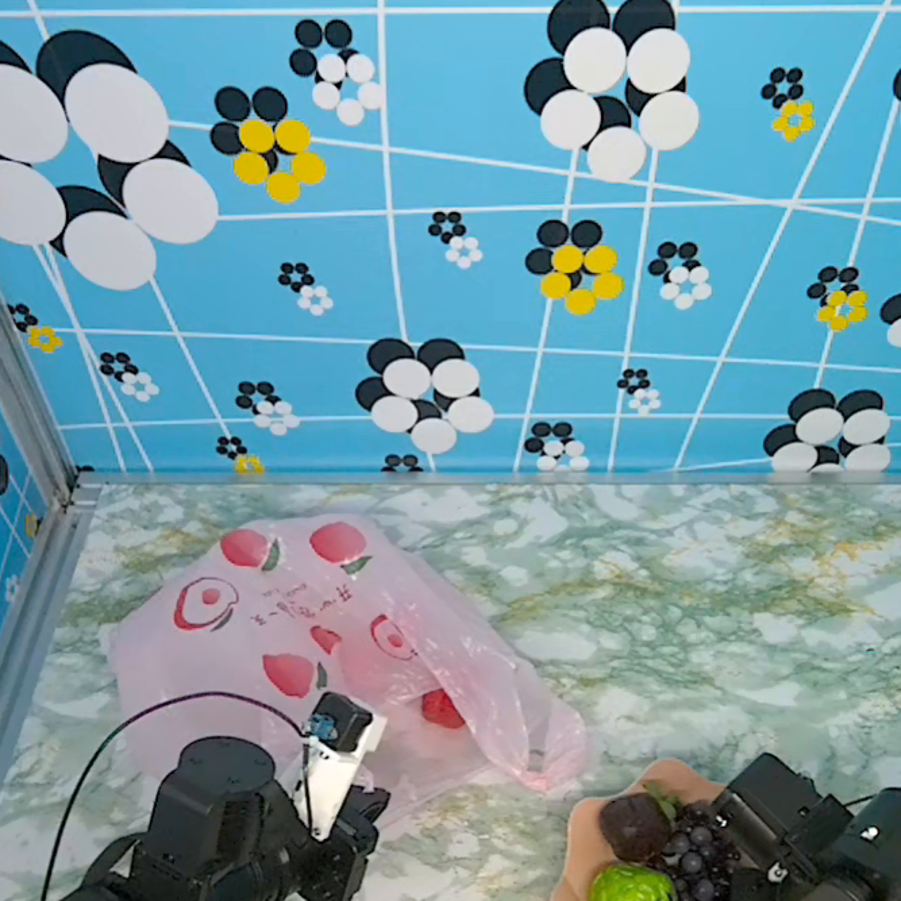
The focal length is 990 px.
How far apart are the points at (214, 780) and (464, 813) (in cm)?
42.1
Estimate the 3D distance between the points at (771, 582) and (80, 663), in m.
0.767
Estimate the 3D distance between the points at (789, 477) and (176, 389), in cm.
76.5
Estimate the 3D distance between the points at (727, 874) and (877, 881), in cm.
29.4
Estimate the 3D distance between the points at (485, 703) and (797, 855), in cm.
35.1
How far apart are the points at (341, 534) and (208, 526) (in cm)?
28.6
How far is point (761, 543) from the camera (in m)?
1.163
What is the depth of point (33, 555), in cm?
121.9
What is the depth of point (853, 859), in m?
0.589
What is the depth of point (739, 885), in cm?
75.7
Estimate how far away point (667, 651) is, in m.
1.071
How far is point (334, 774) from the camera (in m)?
0.662
